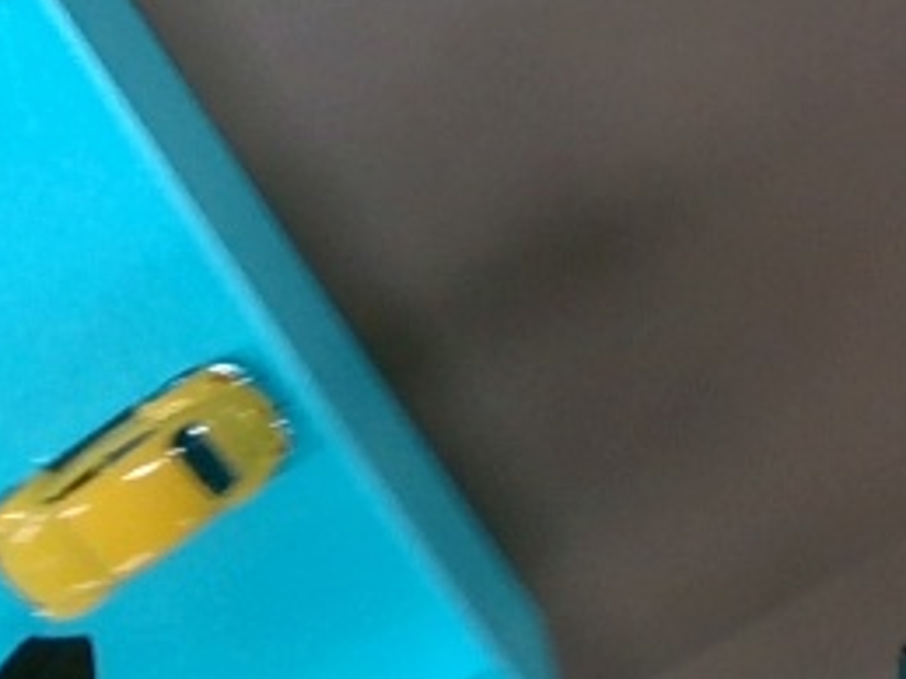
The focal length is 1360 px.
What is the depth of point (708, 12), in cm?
44.9
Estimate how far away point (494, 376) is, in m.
0.471
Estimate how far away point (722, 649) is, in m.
0.508
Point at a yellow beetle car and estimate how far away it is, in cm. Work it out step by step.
Pixel: (201, 446)
Edges: (8, 579), (263, 399)
Span in the image = sqrt((263 - 8)**2 + (579 - 399)**2) = 312 px
Real span ~ 9.3 cm
Depth = focal length * real span / span in the image = 1360 * 9.3 / 312 = 40.5 cm
